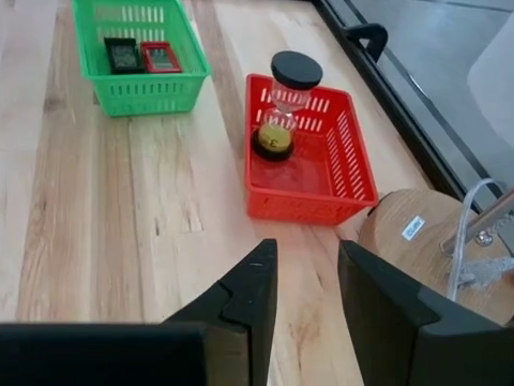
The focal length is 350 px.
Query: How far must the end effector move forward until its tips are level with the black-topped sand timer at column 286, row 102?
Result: 23.6 centimeters.
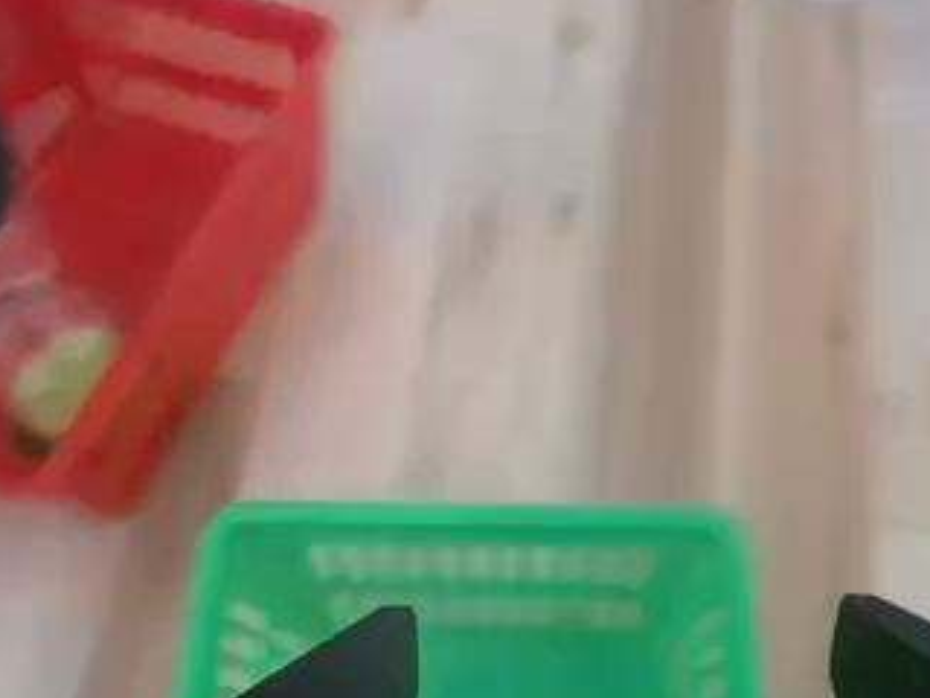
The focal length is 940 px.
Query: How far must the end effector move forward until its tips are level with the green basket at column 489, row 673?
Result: 11.0 centimeters.
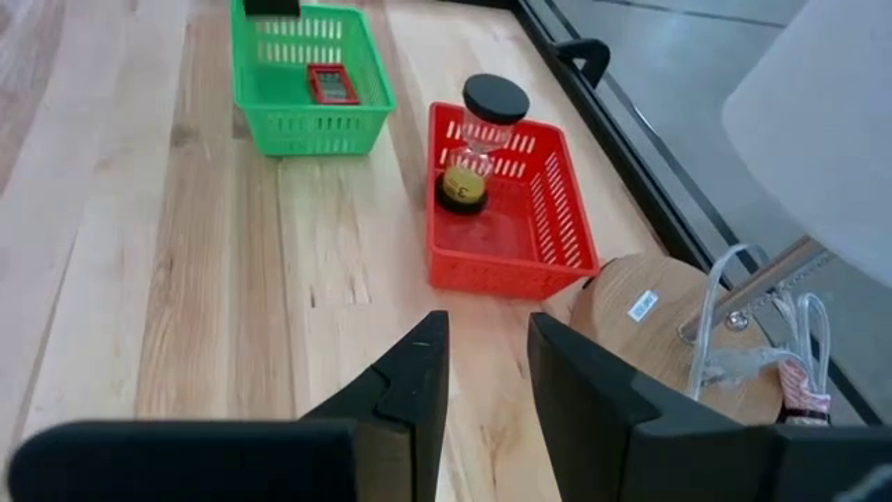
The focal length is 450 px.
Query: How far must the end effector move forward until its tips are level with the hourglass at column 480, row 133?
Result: 23.4 centimeters.
